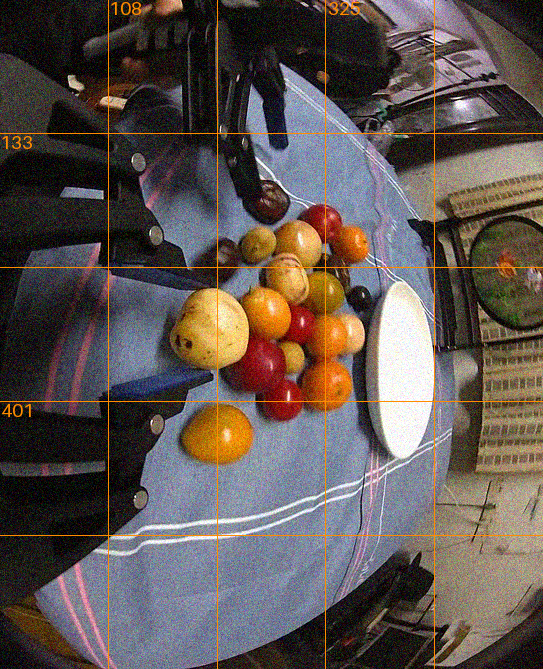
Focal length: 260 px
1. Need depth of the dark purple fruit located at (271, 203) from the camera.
Around 20.1 centimeters.
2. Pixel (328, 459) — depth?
Around 23.1 centimeters.
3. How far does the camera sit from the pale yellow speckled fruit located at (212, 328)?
Around 10.4 centimeters.
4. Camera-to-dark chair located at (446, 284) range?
Around 55.8 centimeters.
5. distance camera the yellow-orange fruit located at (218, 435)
Around 13.4 centimeters.
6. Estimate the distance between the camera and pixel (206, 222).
Around 17.5 centimeters.
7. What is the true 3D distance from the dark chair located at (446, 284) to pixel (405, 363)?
Around 35.3 centimeters.
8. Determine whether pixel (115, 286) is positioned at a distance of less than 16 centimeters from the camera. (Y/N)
Y.
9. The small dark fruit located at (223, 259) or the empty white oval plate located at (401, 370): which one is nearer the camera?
The small dark fruit.
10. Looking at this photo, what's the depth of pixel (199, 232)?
Around 17.1 centimeters.
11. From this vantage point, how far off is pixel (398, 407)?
Around 34.8 centimeters.
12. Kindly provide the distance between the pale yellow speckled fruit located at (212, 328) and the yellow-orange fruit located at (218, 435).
Around 6.7 centimeters.
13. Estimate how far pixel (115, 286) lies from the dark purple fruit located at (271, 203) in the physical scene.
Around 14.3 centimeters.
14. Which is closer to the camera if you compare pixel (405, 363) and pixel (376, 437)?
Pixel (376, 437).
